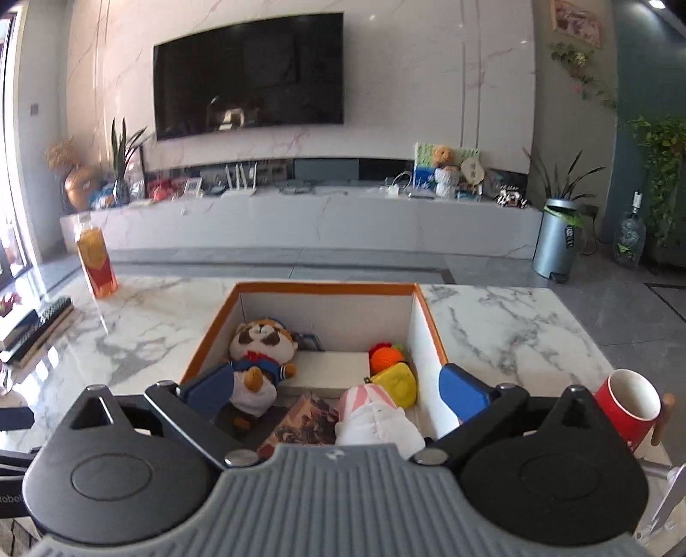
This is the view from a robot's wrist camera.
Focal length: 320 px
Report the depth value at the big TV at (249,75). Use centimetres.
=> 146.4 cm
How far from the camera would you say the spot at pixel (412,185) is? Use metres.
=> 1.789 m
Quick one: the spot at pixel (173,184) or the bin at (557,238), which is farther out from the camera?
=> The spot at pixel (173,184)
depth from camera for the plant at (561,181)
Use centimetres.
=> 159.3 cm
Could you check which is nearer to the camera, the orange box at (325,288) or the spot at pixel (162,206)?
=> The orange box at (325,288)
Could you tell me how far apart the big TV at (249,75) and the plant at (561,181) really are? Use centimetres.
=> 198.3 cm
